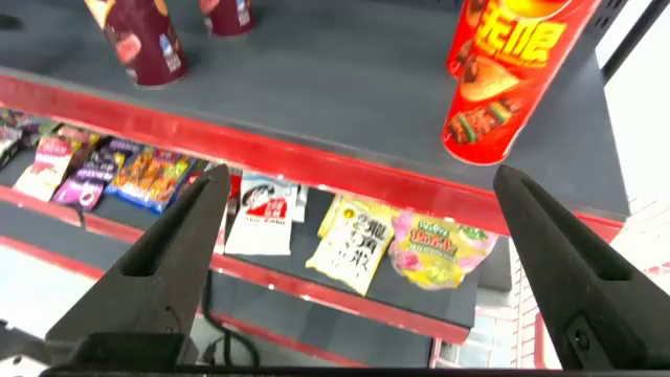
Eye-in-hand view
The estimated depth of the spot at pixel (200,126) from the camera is 0.350 m.
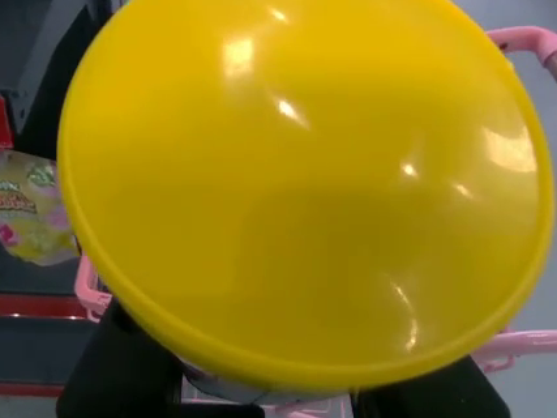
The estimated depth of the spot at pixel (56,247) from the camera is 0.634 m.
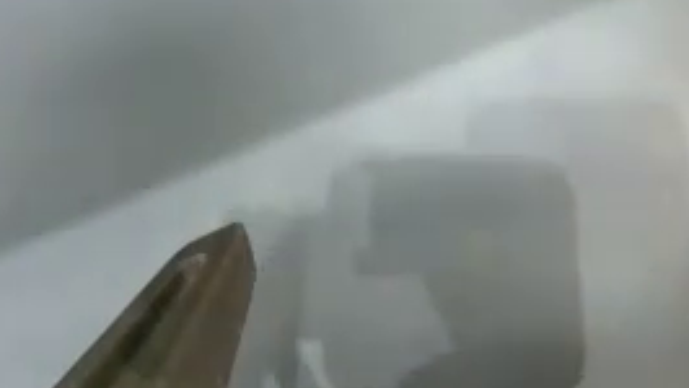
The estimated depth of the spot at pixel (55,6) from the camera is 0.206 m.
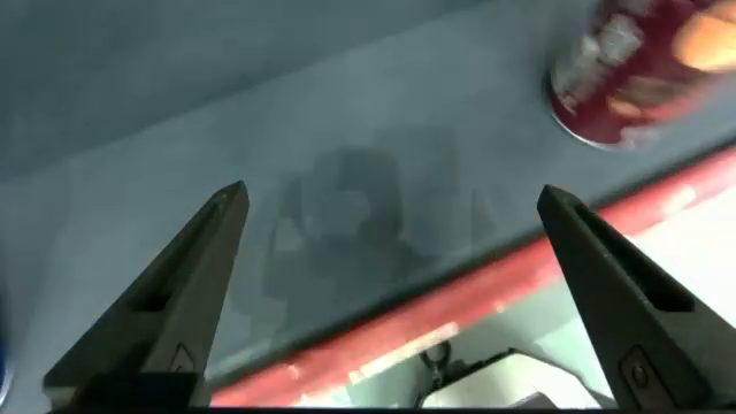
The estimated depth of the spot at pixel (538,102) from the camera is 0.209 m.
